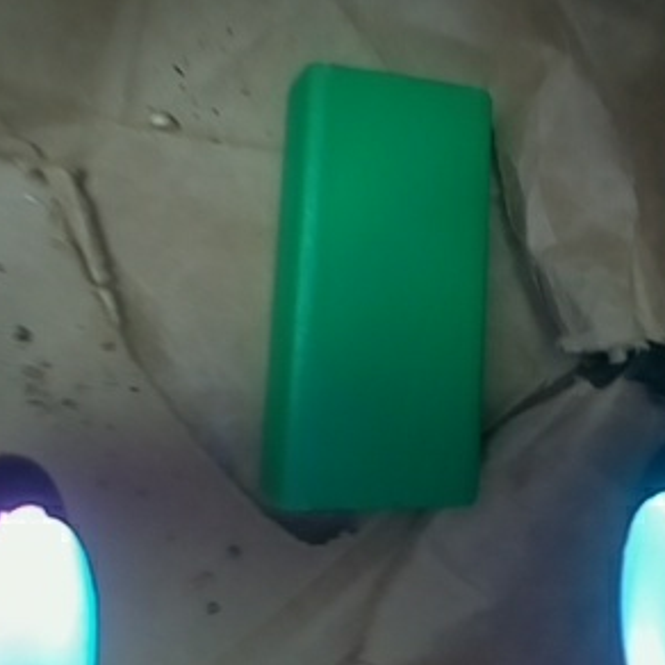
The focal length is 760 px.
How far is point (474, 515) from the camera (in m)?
0.127
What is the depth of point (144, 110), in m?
0.124
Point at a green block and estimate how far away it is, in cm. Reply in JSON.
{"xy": [374, 404], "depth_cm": 11.8}
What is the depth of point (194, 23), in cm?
12.6
